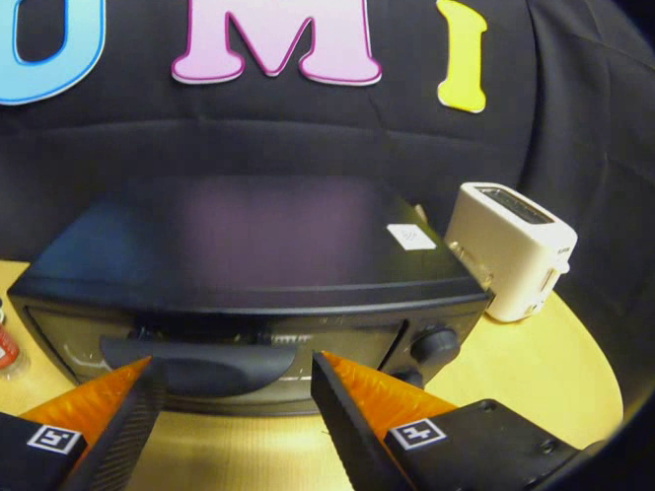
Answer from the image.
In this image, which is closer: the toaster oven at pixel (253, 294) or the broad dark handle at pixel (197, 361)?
the broad dark handle

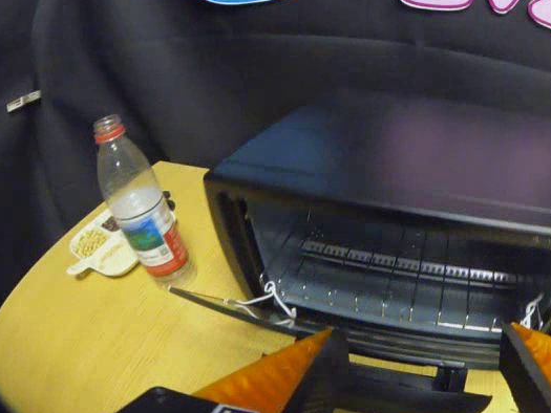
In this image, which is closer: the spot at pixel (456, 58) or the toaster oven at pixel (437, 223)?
the toaster oven at pixel (437, 223)

